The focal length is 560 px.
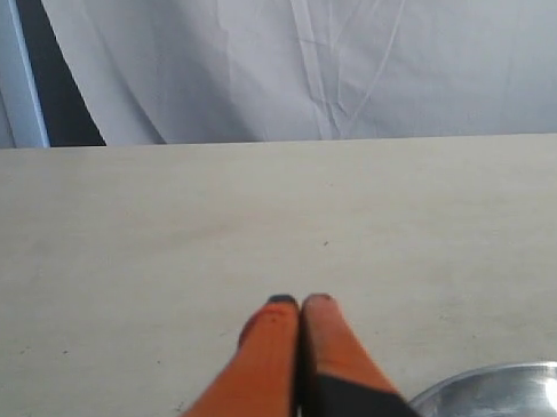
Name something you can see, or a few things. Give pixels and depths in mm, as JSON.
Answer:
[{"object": "white post", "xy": [4, 45], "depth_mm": 1000}]

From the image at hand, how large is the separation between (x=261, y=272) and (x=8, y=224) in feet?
0.818

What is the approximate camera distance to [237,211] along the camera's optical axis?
54.4cm

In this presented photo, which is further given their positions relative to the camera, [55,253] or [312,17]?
[312,17]

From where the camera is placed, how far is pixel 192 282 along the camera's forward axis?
449 millimetres

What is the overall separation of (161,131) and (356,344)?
0.776 meters

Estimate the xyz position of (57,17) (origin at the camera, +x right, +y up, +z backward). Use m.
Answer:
(-0.295, 0.256, -0.759)

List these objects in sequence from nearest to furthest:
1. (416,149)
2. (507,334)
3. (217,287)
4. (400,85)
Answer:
(507,334) < (217,287) < (416,149) < (400,85)

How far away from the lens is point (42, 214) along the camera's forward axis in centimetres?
55.0

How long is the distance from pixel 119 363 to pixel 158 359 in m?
0.024

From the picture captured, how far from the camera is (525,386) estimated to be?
1.156ft

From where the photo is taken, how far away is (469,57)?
0.773 meters

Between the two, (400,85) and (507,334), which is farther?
(400,85)

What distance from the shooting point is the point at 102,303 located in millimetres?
429

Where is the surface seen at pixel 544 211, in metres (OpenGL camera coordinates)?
(0.259, -0.003, -0.544)

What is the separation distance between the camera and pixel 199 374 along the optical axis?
1.199 ft

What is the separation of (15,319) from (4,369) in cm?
5.1

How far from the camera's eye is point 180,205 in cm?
55.9
